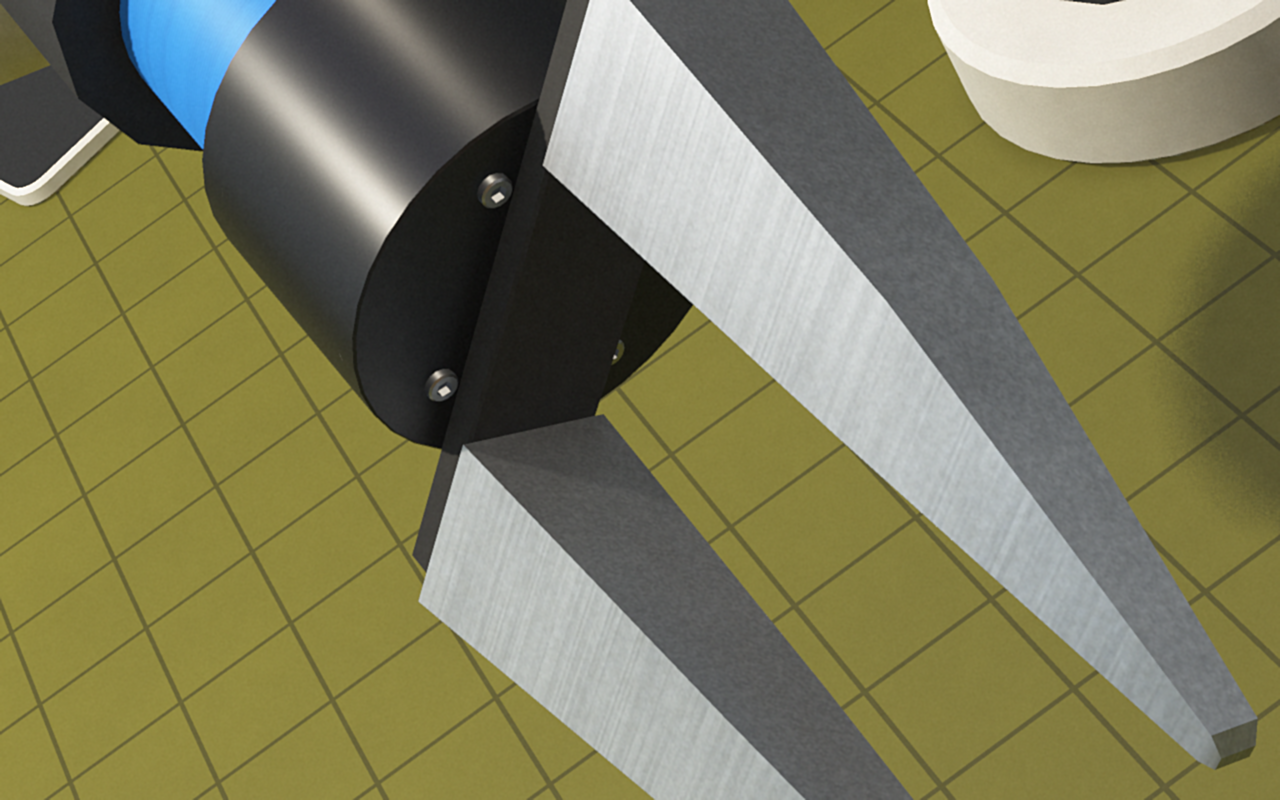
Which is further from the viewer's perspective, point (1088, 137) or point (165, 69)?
point (1088, 137)

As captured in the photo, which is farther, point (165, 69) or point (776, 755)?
point (165, 69)

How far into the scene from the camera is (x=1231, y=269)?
65.2cm

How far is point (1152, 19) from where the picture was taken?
26.47 inches

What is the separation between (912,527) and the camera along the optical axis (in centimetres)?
64.1

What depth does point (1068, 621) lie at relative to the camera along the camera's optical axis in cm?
30.7

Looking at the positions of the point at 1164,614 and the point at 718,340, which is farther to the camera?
the point at 718,340

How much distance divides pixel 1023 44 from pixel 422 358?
0.344 m

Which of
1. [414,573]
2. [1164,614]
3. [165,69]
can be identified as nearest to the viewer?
[1164,614]

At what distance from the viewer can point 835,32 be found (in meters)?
0.790

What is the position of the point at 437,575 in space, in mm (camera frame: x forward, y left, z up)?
(401, 30, -26)

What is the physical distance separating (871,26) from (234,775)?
284 millimetres

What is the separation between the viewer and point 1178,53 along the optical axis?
0.662 m

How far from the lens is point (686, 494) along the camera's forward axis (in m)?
0.685

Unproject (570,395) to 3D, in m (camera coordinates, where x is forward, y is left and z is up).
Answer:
(0.397, 0.010, 0.001)

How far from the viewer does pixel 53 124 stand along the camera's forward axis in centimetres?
94.7

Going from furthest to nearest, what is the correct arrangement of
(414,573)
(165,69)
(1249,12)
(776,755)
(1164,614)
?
(414,573)
(1249,12)
(165,69)
(776,755)
(1164,614)

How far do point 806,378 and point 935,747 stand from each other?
0.912 ft

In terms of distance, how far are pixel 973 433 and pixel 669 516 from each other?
85mm

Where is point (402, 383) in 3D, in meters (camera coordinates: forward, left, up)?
(0.382, 0.034, 0.002)

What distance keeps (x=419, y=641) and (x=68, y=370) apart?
0.704 feet

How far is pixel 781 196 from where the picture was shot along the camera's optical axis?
32.7cm

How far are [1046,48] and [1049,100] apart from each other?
13mm
